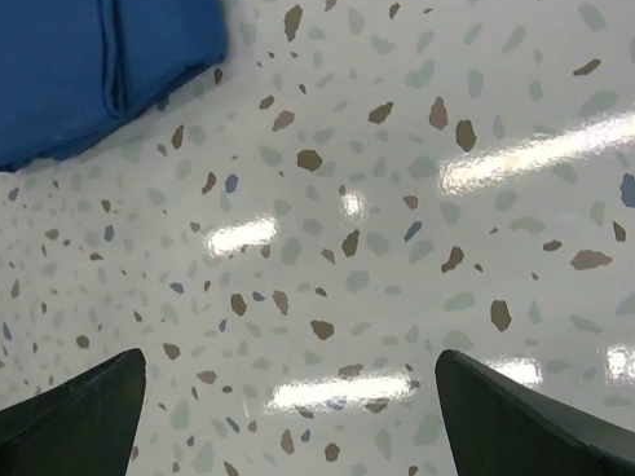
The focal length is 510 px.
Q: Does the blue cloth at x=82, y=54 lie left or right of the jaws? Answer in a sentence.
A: The blue cloth at x=82, y=54 is positioned to the gripper's left.
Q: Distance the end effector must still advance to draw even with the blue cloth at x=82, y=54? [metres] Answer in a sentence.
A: To be level with the blue cloth at x=82, y=54, the gripper must still advance 0.326 m.
